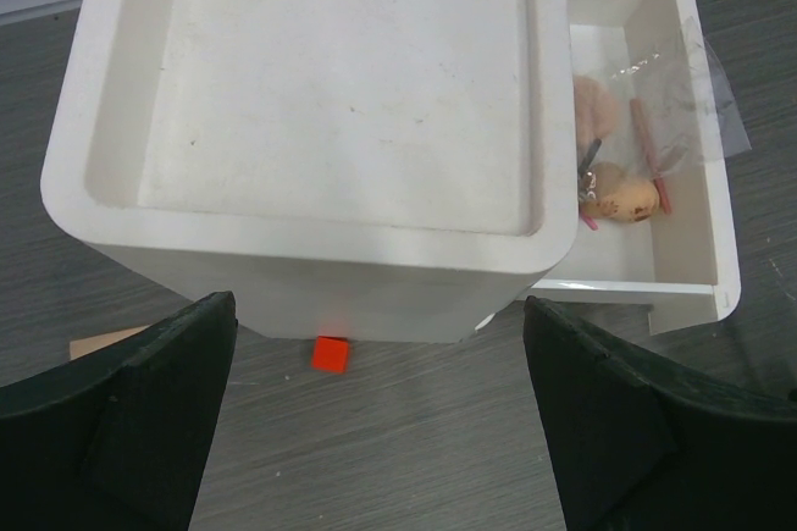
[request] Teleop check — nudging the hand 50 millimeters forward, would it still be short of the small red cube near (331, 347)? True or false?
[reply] True.
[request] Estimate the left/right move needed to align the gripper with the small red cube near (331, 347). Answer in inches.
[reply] Left 1.6 inches.
